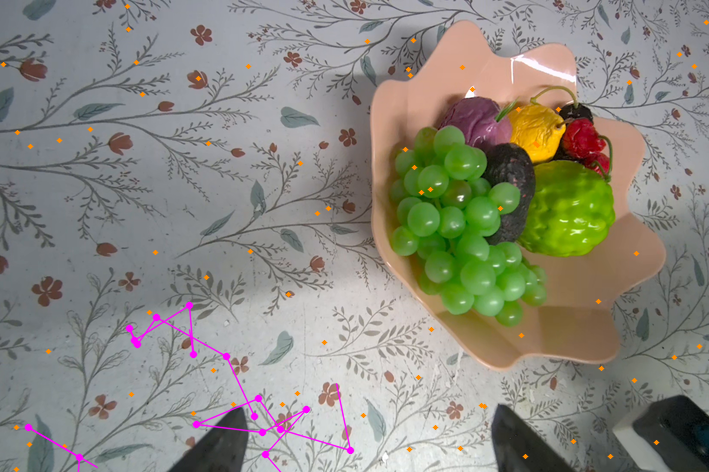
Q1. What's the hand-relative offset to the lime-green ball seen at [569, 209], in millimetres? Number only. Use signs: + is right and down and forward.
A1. (144, -24, 134)

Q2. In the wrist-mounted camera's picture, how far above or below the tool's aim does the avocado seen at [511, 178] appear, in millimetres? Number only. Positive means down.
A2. -46

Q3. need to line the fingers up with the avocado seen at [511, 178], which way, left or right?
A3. right

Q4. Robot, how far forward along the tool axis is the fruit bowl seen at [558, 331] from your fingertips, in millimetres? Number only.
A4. 110

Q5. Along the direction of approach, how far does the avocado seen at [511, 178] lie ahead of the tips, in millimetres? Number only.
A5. 127

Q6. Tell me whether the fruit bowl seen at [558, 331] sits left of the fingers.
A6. No.

